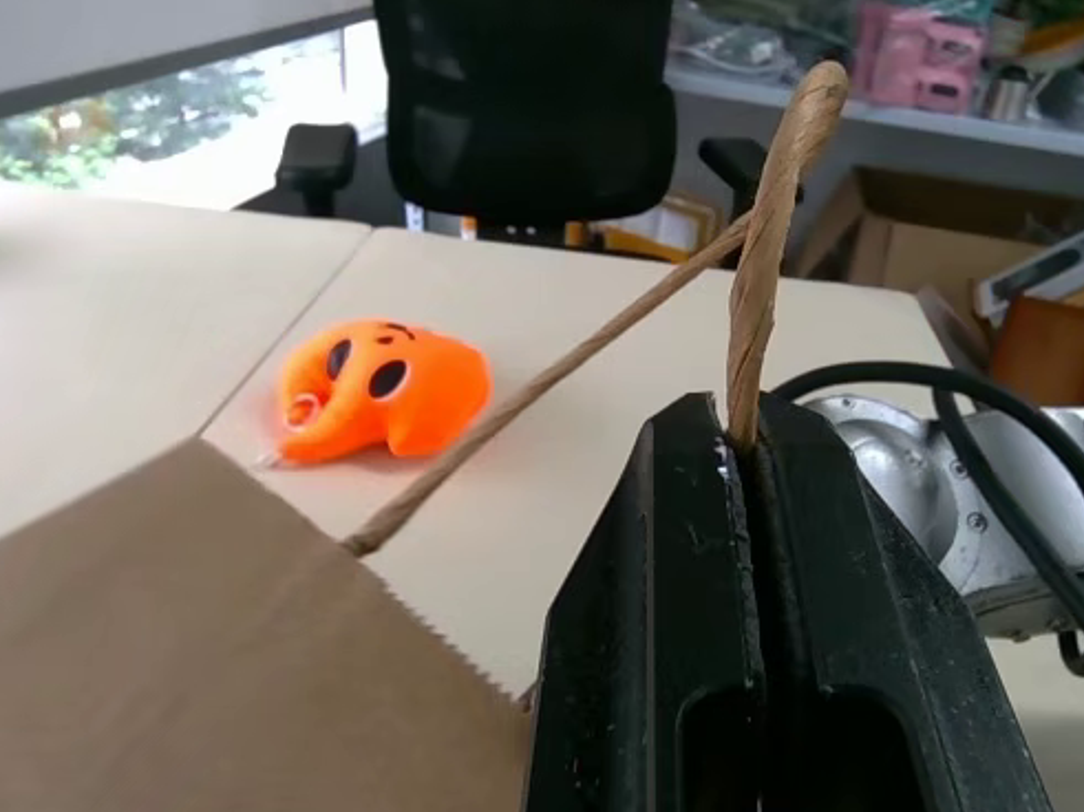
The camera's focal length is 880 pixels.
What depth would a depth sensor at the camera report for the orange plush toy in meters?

0.392

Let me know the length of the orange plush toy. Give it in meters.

0.098

